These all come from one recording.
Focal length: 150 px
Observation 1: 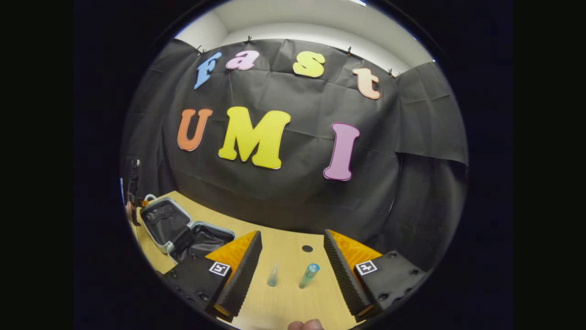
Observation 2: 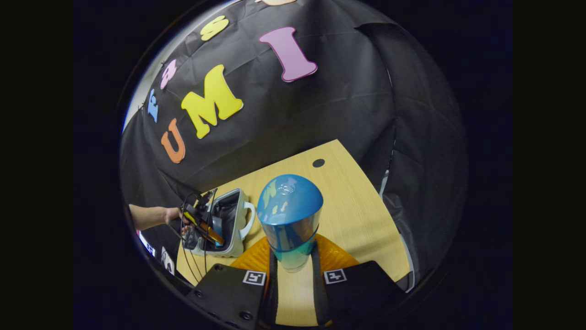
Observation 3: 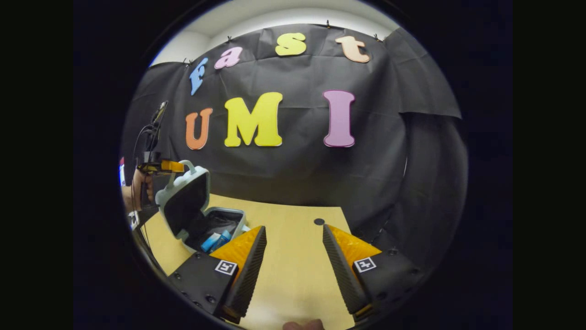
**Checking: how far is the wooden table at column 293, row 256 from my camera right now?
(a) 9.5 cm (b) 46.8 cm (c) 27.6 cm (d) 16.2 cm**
(b) 46.8 cm

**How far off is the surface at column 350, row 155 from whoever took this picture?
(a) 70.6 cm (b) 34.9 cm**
(a) 70.6 cm

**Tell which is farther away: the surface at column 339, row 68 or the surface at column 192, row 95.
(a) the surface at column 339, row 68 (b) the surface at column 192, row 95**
(b) the surface at column 192, row 95

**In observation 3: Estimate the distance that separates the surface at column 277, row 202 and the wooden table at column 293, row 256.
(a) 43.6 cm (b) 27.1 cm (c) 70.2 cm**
(a) 43.6 cm

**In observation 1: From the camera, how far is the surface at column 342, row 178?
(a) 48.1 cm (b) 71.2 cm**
(b) 71.2 cm

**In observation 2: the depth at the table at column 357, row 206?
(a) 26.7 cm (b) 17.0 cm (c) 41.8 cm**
(c) 41.8 cm

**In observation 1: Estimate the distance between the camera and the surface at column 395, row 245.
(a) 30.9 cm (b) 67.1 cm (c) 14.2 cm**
(b) 67.1 cm

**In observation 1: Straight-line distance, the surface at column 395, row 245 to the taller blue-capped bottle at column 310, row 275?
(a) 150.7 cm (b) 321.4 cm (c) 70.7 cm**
(c) 70.7 cm

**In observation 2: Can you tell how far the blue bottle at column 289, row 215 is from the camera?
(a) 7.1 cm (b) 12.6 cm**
(a) 7.1 cm

